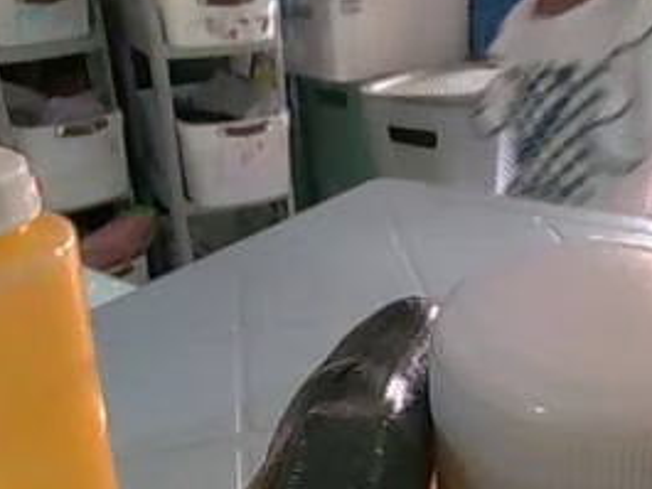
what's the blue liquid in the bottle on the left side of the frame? The contents of that bottle are orange-yellow, not blue, and I can't tell exactly what they are.
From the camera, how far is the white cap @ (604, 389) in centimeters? Around 6.9 cm.
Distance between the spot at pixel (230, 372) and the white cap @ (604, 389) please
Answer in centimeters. Around 43.4 cm.
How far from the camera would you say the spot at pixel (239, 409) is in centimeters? Around 46.1 cm.
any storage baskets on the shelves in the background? Yes, white ones.
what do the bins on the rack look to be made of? Plastic, by the look of it.
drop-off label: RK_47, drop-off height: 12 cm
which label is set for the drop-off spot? The drop-off label is RK_47.
